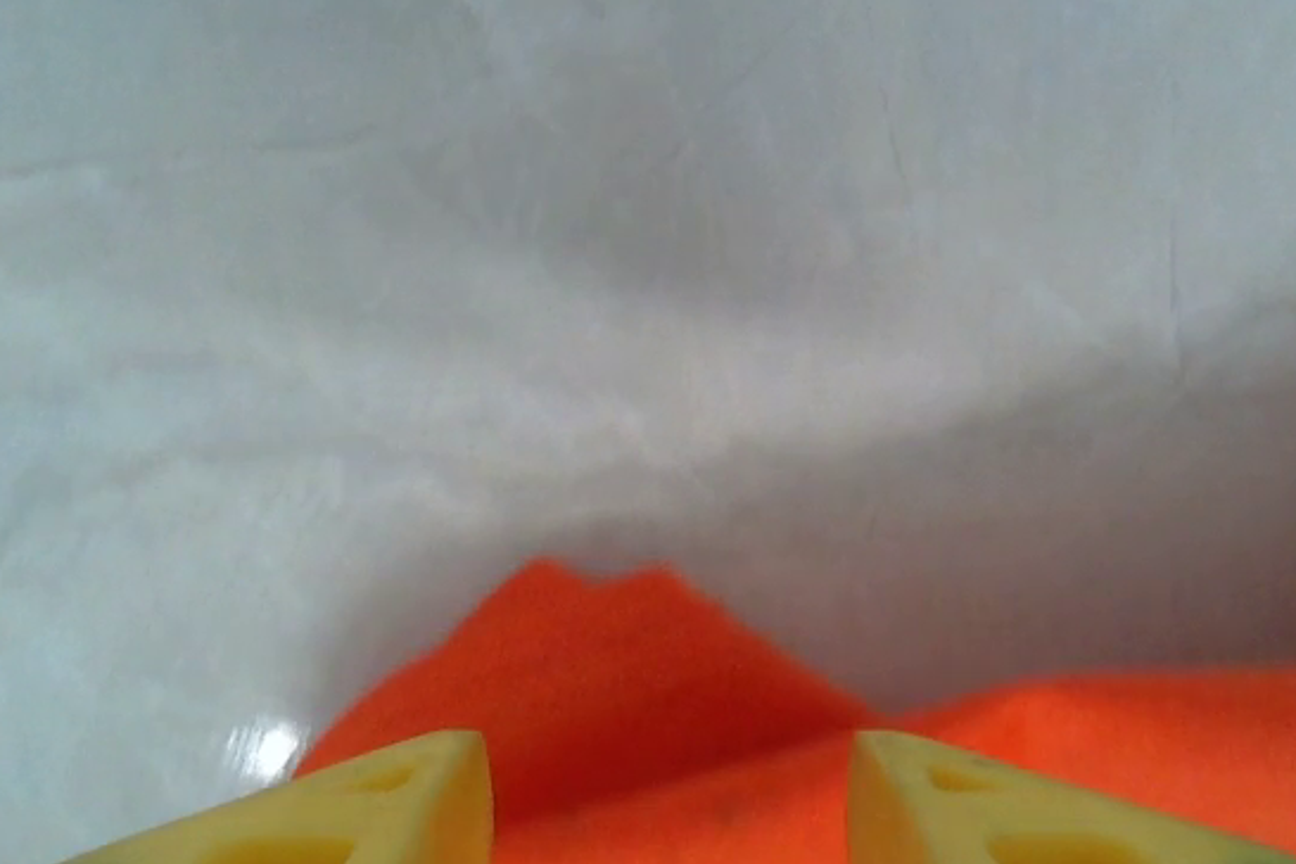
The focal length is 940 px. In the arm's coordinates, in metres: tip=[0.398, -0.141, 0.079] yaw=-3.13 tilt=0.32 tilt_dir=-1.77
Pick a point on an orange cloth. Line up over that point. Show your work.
Orange cloth: at (632, 668)
Spot straight below the gripper: (644, 608)
Gap right in the picture ≈ -0.002 m
Gap up in the picture ≈ -0.009 m
Picture right, in the arm's axes = (cos(yaw), sin(yaw)) = (cos(-3.13), sin(-3.13)) = (-1.000, -0.012)
Picture up, in the arm's axes = (-sin(yaw), cos(yaw)) = (0.012, -1.000)
Move = gap right · picture right + gap up · picture up = -0.002 · (-1.000, -0.012) + (-0.009) · (0.012, -1.000) = (0.002, 0.009) m
New position = tip + move = (0.398, -0.141) + (0.002, 0.009) = (0.400, -0.132) m
Distance to move = √(0.002² + 0.009²) = 0.009 m
Lined up already (within 0.02 m)? 0.009 < 0.02, so yes
